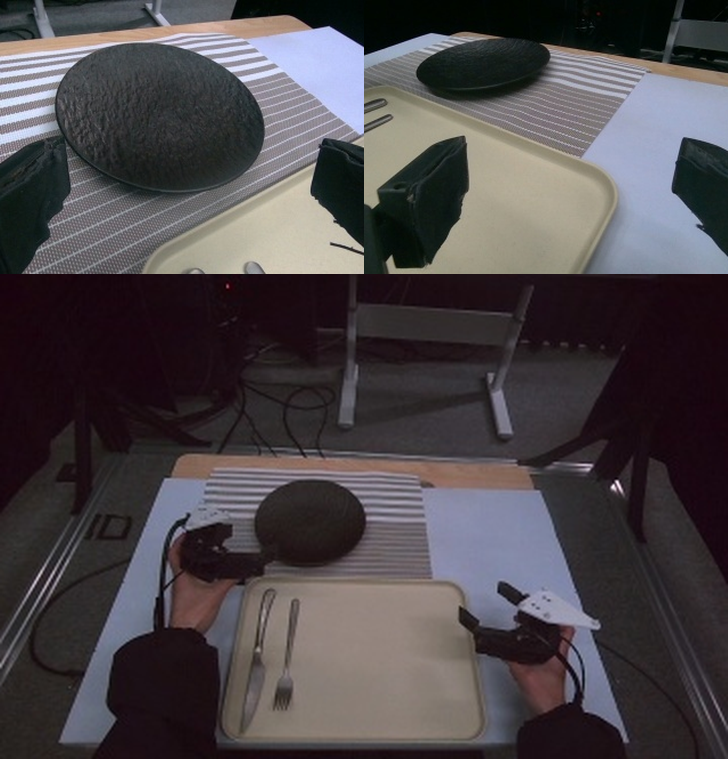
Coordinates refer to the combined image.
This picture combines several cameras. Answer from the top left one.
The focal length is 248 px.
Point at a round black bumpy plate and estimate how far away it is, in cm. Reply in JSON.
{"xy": [159, 114], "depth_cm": 25.8}
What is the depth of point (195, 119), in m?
0.26
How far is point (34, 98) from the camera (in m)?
0.25
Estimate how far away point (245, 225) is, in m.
0.20
